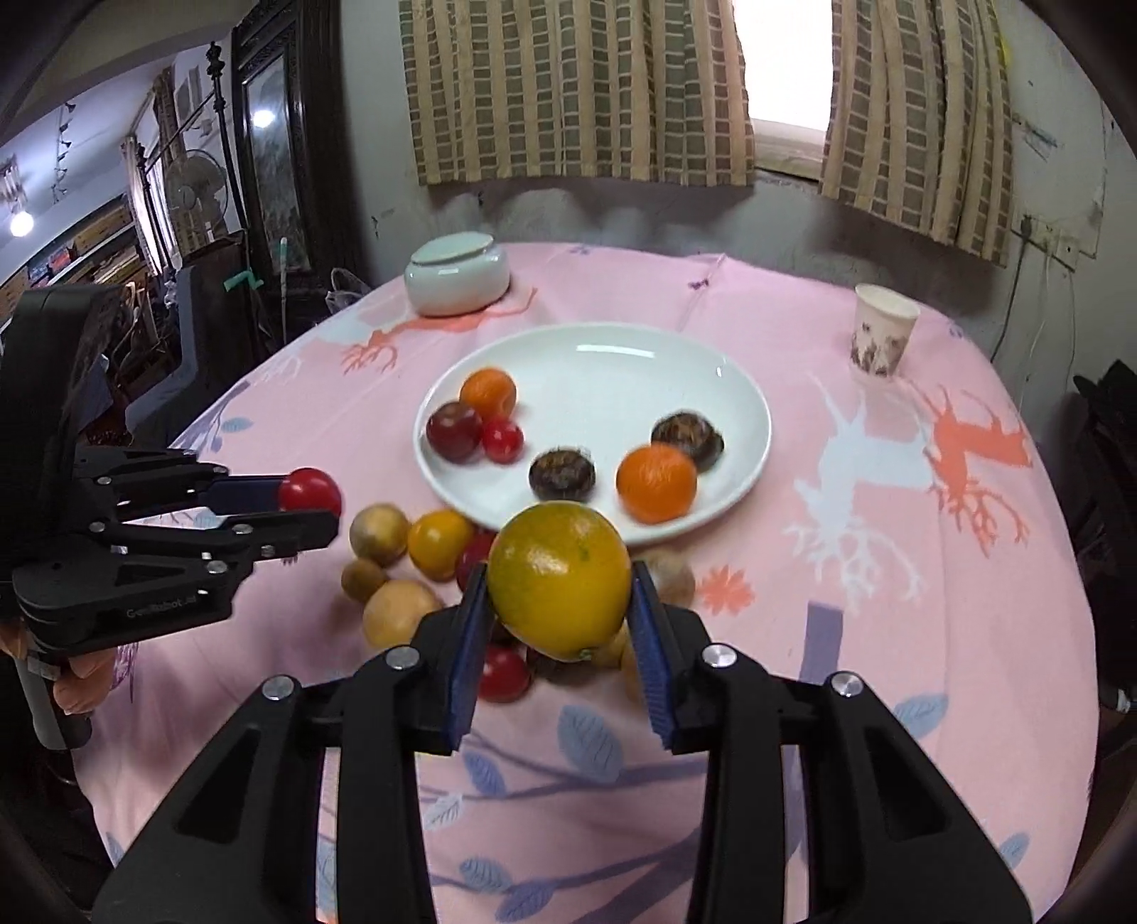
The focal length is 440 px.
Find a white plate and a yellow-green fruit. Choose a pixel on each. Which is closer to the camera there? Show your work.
White plate: pixel (739, 399), depth ≈ 31.6 cm
Yellow-green fruit: pixel (558, 578), depth ≈ 10.0 cm
Compare the depths: 10.0 < 31.6
Closer to the camera: yellow-green fruit
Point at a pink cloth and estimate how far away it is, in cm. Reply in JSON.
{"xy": [889, 640], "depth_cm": 18.2}
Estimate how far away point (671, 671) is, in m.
0.073
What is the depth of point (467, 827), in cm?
14.3
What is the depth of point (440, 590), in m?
0.242
